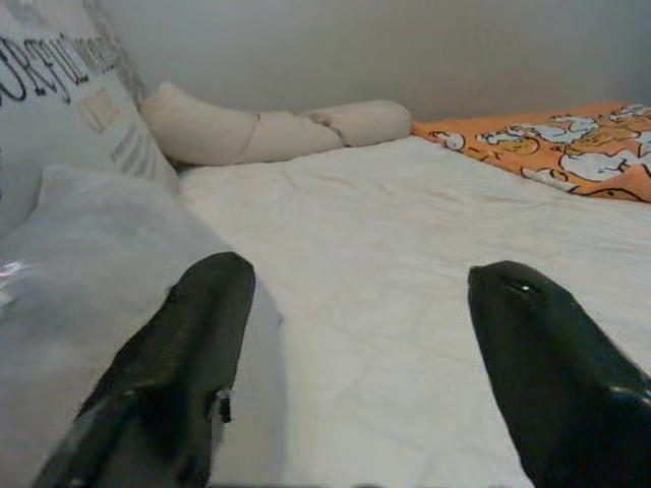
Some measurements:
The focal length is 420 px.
> Which one is farther, camera-wise: the grey pillow at (92, 306) or the point at (98, 55)?
the point at (98, 55)
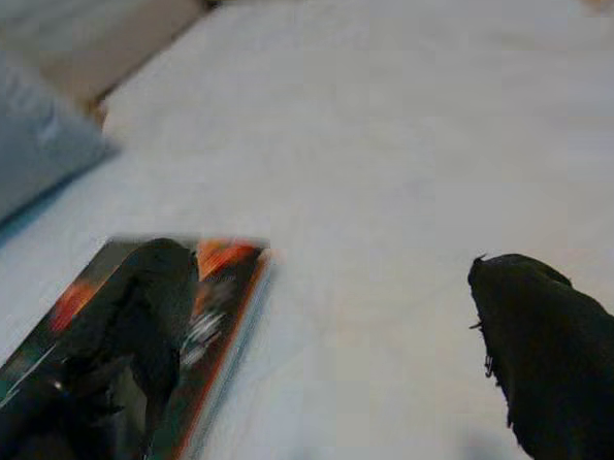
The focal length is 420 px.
> Which one is farther, camera-wise: the point at (457, 87) or the book at (227, 293)?
the point at (457, 87)
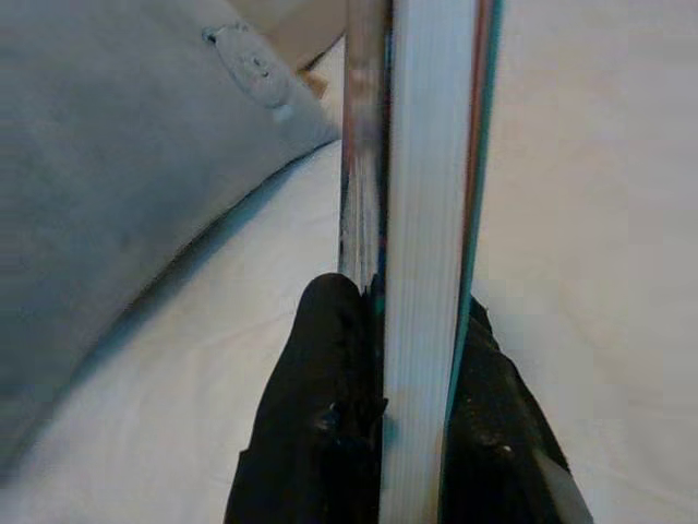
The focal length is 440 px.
> Which one is farther, camera-wise: the white page block at (429, 218) or the point at (146, 326)?
the point at (146, 326)
